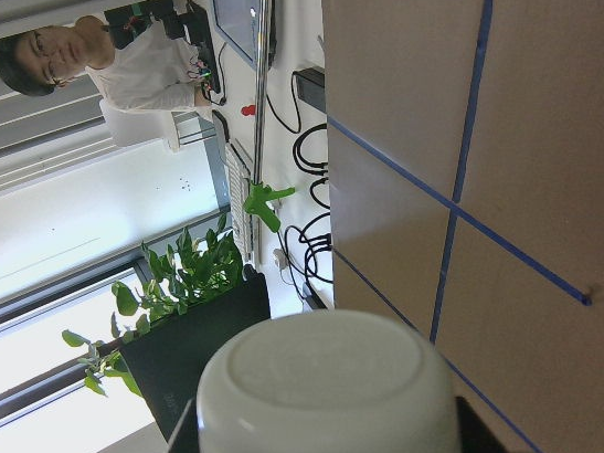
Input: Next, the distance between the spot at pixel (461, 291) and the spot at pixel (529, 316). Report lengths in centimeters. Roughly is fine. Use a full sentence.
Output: The real-world distance between the spot at pixel (461, 291) and the spot at pixel (529, 316) is approximately 9 centimetres.
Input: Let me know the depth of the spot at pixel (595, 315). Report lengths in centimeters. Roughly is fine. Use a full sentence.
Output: The camera is separated from the spot at pixel (595, 315) by 44 centimetres.
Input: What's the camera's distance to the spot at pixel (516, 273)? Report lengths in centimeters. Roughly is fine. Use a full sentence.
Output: The camera sees the spot at pixel (516, 273) at a depth of 50 centimetres.
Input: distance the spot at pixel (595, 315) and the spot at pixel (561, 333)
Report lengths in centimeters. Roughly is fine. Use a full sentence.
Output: Going straight from the spot at pixel (595, 315) to the spot at pixel (561, 333) covers 5 centimetres.
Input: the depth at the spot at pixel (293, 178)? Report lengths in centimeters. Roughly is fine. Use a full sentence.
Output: Relative to the camera, the spot at pixel (293, 178) sits at a depth of 108 centimetres.
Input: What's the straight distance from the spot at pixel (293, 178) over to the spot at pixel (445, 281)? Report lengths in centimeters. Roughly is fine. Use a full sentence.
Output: Between the spot at pixel (293, 178) and the spot at pixel (445, 281), the distance is 53 centimetres.
